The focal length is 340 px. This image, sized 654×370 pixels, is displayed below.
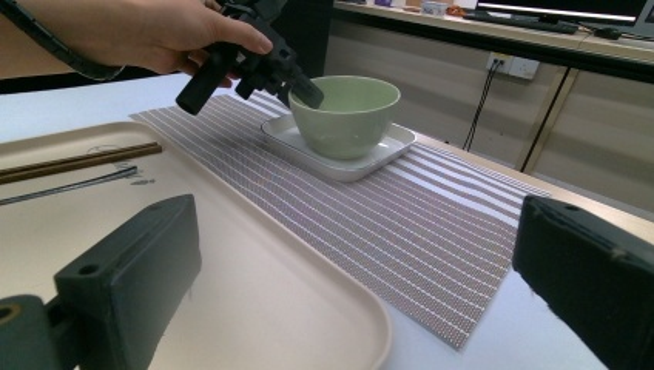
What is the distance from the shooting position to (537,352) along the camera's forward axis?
19.6cm

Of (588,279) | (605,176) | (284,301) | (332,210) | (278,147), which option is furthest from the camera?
(605,176)

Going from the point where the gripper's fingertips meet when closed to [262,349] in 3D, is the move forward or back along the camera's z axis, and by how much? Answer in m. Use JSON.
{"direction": "forward", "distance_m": 0.069}

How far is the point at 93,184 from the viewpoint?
29.4cm

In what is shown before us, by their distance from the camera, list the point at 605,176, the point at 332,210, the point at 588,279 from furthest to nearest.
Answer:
the point at 605,176 → the point at 332,210 → the point at 588,279

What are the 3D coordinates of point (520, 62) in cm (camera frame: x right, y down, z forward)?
(72.0, -45.3, 123.6)

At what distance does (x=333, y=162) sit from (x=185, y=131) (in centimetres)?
18.6

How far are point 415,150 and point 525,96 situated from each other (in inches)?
44.54

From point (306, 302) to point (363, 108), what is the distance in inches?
10.81

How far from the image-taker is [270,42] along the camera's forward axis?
325mm

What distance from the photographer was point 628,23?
49.78 inches

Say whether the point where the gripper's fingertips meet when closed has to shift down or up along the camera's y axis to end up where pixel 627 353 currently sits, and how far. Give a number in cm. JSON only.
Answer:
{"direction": "down", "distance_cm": 2.4}

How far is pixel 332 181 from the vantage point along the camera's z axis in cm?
33.9

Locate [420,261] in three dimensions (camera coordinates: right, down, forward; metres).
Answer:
(0.071, 0.058, 0.254)

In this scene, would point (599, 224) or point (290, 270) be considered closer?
point (599, 224)

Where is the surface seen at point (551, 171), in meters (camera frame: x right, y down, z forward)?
(0.914, -0.051, 1.354)

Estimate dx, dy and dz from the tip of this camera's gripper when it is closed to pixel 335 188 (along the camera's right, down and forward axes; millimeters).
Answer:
(0, -2, 216)

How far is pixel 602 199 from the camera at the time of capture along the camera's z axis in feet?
4.239

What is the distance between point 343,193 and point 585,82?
4.265 ft

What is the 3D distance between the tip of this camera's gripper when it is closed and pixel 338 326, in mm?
114

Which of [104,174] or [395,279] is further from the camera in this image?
[104,174]

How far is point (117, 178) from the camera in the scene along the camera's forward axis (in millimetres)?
305

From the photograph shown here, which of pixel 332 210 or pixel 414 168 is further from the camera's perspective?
pixel 414 168

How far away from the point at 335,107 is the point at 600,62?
87.8cm

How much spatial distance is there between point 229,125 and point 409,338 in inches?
13.28

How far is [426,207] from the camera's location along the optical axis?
1.036ft

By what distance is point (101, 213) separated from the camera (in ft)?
0.859
